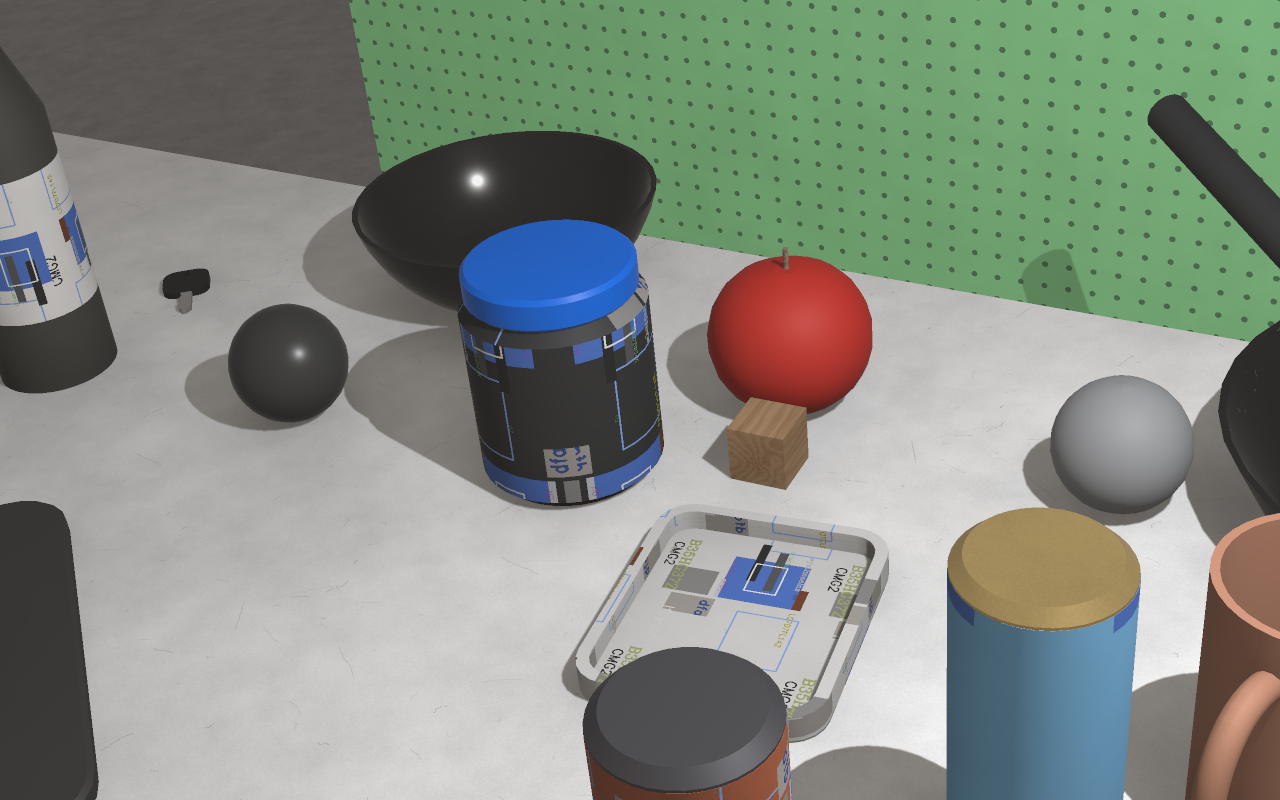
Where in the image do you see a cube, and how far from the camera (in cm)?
(768,443), 73.6 cm

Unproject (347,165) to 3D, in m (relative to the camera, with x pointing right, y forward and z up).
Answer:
(-0.582, 3.417, 0.467)

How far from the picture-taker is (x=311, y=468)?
0.795 m

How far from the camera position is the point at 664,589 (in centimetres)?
69.1

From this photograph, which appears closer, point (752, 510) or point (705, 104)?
point (752, 510)

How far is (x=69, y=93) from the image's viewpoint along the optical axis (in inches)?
153.55

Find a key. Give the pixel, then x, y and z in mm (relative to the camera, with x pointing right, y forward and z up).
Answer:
(186,286), at (-252, 953, 63)

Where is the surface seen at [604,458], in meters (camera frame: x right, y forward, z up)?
(-0.015, 0.734, -0.025)

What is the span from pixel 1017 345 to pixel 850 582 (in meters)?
0.200

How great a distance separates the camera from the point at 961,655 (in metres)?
0.486

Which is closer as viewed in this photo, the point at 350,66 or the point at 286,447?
the point at 286,447

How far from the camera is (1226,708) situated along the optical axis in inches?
19.47

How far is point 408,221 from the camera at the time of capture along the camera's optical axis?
0.941 metres

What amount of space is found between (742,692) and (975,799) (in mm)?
106

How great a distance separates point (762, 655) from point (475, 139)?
41.8 cm

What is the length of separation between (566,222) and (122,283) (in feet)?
1.121

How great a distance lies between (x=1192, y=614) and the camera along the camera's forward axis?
0.654 metres

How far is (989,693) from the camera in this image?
48.2 cm

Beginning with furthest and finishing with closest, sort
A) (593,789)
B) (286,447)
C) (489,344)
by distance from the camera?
(286,447) > (489,344) > (593,789)
